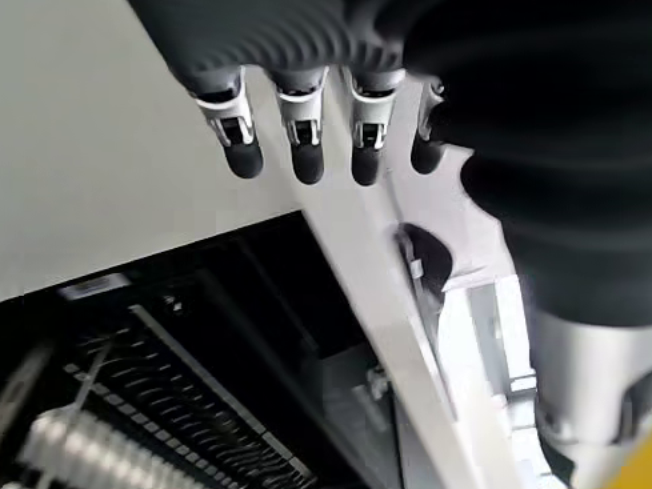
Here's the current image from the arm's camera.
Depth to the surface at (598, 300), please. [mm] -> 58mm
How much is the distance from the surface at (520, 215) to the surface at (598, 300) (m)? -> 0.017m
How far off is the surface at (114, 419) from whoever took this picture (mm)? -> 521mm
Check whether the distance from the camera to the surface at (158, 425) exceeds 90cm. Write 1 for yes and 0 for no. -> 0
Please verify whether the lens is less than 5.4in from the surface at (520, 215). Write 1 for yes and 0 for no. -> 1
